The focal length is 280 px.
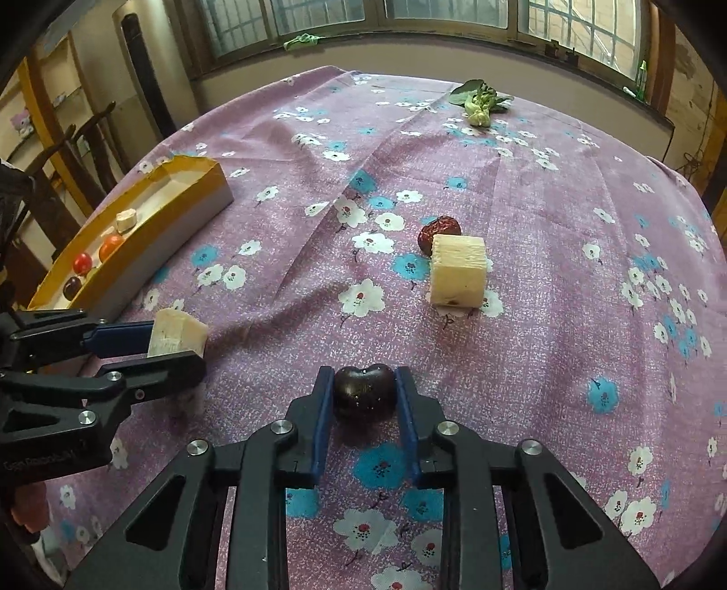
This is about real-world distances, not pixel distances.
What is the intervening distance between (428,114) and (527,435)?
38.1cm

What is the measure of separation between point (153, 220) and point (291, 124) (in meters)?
0.23

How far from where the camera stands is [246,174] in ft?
0.86

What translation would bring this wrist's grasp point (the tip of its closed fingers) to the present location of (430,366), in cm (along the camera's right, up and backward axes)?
(3.3, 0.5, -0.2)

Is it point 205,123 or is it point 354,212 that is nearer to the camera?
point 354,212

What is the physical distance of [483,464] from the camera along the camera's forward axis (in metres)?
0.06

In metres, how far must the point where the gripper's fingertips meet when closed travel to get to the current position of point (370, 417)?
0.02

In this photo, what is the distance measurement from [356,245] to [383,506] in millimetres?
149

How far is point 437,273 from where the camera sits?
127 millimetres

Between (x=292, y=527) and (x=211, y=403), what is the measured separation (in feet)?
0.25

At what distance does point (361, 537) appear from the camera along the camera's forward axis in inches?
3.52

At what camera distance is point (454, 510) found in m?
0.05

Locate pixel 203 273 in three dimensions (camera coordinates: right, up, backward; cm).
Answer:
(-11.7, 2.2, -18.4)

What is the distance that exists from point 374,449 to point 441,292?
0.262 feet

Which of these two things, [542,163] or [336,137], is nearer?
[542,163]

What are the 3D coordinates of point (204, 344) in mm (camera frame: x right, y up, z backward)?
(-85, -22, -134)

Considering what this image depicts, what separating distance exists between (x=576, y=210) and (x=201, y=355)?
306 mm

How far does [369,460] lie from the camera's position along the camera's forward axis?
0.11m

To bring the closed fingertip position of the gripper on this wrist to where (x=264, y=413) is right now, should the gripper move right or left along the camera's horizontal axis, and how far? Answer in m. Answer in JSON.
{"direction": "left", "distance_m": 0.049}

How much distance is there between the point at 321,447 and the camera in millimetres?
77

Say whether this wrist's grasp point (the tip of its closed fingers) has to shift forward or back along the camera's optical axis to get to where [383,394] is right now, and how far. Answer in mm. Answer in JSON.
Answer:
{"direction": "back", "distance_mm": 19}

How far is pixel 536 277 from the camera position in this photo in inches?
5.99

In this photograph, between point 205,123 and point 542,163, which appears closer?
point 542,163

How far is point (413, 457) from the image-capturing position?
0.234 ft

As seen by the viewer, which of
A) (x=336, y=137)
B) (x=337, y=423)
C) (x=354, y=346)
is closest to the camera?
(x=337, y=423)

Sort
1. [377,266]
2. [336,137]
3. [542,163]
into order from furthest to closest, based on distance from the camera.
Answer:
[336,137] → [542,163] → [377,266]

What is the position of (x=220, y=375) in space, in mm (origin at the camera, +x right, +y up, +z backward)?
(-78, -40, -138)
